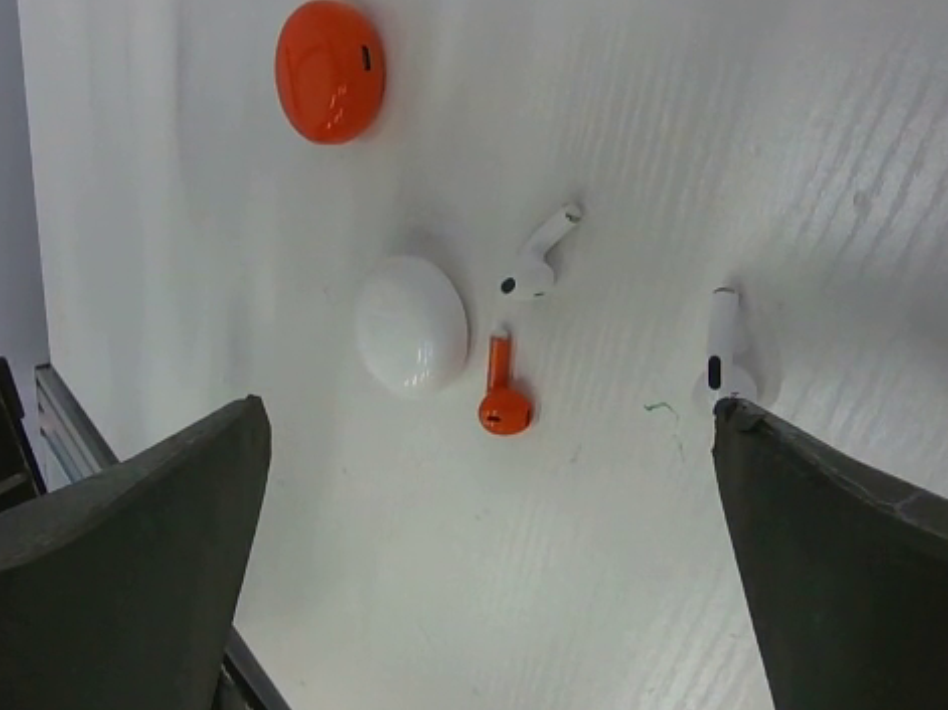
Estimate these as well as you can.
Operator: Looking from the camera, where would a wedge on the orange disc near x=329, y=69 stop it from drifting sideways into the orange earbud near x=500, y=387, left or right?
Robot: Right.
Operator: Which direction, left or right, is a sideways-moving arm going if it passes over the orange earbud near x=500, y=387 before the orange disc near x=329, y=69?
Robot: Left.
